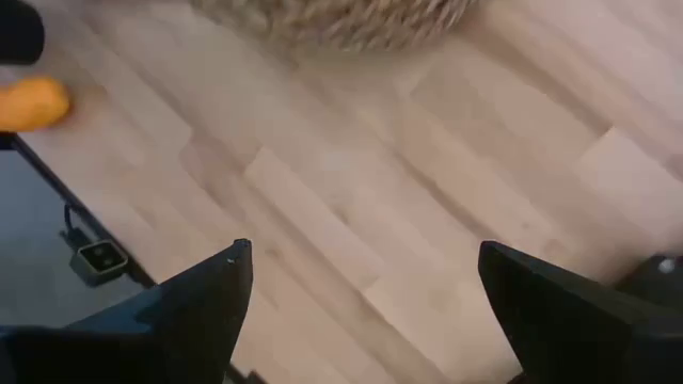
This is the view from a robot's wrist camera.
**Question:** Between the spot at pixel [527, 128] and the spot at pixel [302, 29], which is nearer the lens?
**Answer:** spot at pixel [302, 29]

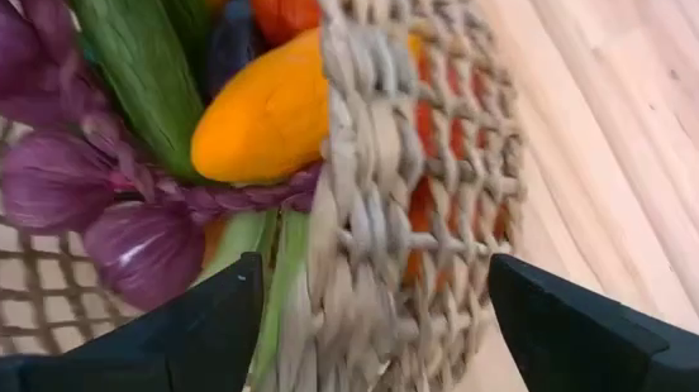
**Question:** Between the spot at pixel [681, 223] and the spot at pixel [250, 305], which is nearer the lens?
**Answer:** spot at pixel [250, 305]

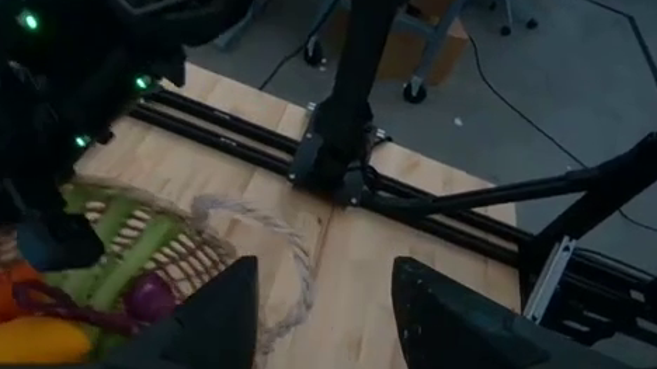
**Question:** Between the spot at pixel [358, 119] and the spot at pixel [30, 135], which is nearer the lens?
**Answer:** spot at pixel [30, 135]

